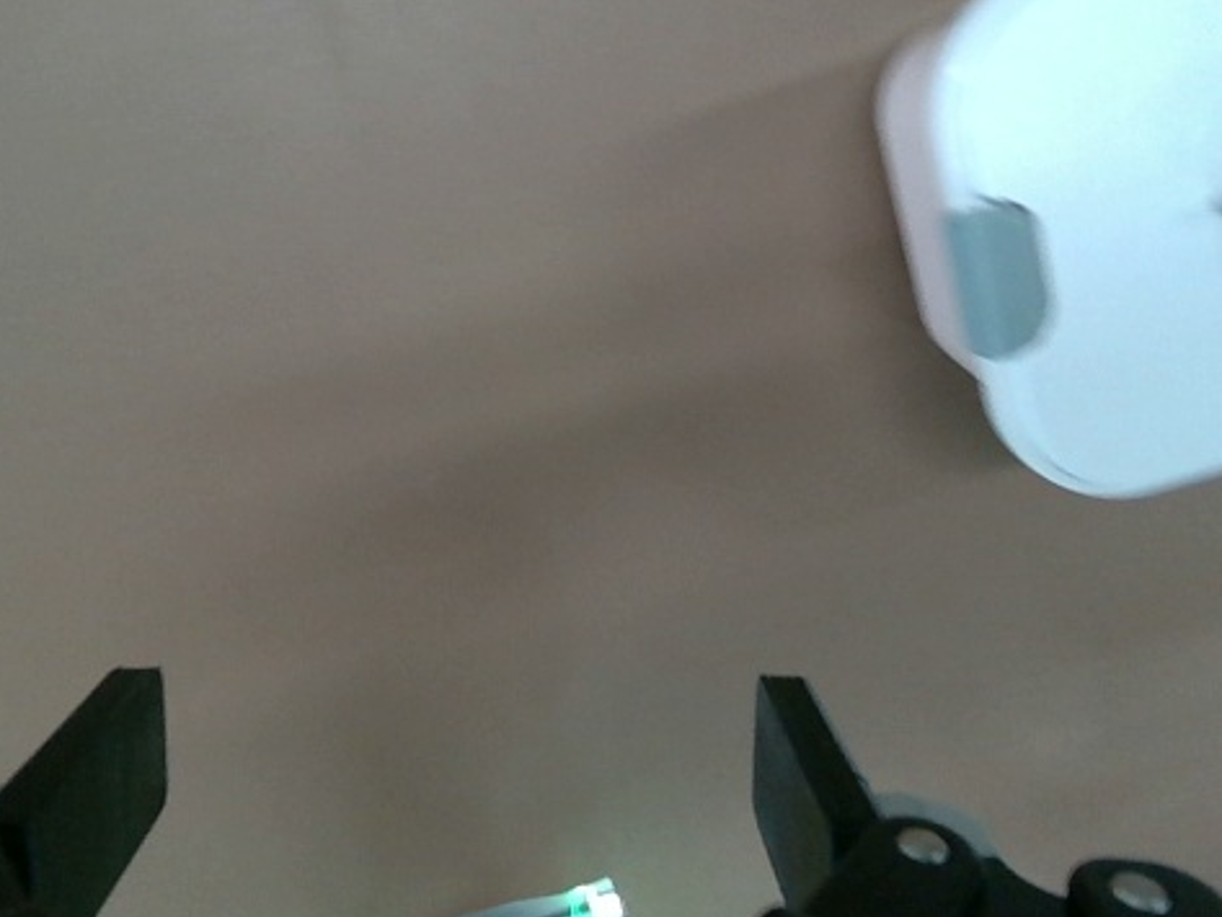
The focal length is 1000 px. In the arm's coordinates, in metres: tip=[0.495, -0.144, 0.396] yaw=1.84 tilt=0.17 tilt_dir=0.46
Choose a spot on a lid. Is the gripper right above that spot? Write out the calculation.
Lid: at (1143, 89)
Going straight down, the gripper lands at: (484, 251)
Error right in the picture ≈ 0.267 m
Error up in the picture ≈ 0.086 m
Picture right, in the arm's axes = (cos(yaw), sin(yaw)) = (cos(1.84), sin(1.84)) = (-0.266, 0.964)
Picture up, in the arm's axes = (-sin(yaw), cos(yaw)) = (-0.964, -0.266)
Move = error right * picture right + error up * picture up = 0.267 * (-0.266, 0.964) + 0.086 * (-0.964, -0.266) = (-0.154, 0.235) m
New position = tip + move = (0.495, -0.144) + (-0.154, 0.235) = (0.341, 0.091) m
Length of the move = sqrt((-0.154)^2 + 0.235^2) = 0.281 m
Lined up (within 0.02 m)? 0.281 >= 0.02, so no
